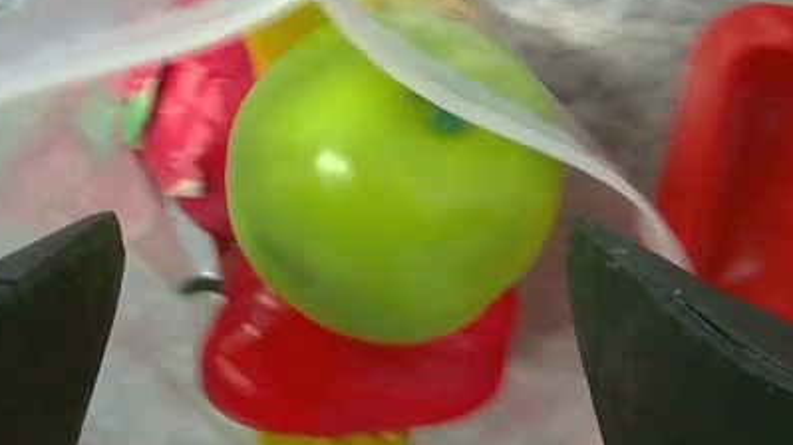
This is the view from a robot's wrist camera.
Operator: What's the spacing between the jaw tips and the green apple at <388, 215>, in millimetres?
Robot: That's about 24 mm.
